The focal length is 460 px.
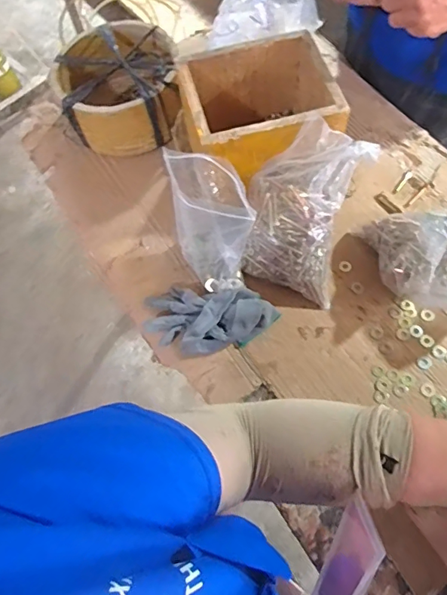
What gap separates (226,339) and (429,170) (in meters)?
0.475

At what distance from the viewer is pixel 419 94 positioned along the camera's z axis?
81.9cm

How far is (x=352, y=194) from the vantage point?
763 millimetres

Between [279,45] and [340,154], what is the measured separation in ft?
0.685

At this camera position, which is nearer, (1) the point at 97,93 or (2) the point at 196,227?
(2) the point at 196,227

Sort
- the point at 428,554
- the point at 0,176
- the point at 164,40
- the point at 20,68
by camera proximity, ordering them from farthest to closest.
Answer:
the point at 20,68 → the point at 0,176 → the point at 164,40 → the point at 428,554

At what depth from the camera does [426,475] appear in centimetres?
31.5

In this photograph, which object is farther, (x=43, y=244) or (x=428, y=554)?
(x=43, y=244)

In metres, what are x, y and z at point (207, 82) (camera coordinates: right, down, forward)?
(-0.025, -0.340, 0.716)

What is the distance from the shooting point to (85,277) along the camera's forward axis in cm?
165.8

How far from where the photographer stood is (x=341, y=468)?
1.055ft

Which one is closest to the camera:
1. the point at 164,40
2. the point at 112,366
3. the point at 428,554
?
the point at 428,554

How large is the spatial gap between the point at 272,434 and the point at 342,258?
1.453 feet

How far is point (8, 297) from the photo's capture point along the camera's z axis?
167.9cm

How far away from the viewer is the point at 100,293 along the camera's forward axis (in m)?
1.610

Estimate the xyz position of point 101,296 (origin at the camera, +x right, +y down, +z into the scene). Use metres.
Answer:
(-0.427, -0.005, 1.606)

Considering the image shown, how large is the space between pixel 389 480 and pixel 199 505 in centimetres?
14.1

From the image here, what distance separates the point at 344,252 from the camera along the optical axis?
72.3cm

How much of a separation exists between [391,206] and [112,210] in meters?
0.474

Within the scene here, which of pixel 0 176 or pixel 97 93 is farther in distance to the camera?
pixel 0 176

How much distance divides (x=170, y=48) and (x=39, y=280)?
3.657 ft

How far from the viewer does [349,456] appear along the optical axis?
322mm

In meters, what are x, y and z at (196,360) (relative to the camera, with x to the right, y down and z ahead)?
(-0.038, 0.090, 0.655)
